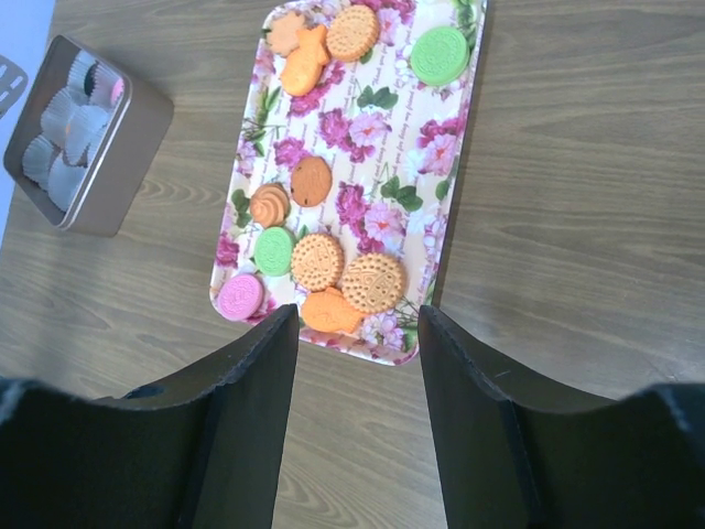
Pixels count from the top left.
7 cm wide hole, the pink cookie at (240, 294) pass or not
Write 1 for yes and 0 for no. 1
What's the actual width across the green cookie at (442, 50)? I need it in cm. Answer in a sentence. Side to side, the width of the green cookie at (442, 50) is about 4.2 cm.
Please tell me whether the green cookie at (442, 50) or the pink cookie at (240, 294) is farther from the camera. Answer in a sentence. Looking at the green cookie at (442, 50) and the pink cookie at (240, 294), the one further back is the pink cookie.
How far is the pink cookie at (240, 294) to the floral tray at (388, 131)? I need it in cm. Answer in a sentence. The Euclidean distance from the pink cookie at (240, 294) to the floral tray at (388, 131) measures 19.0 cm.
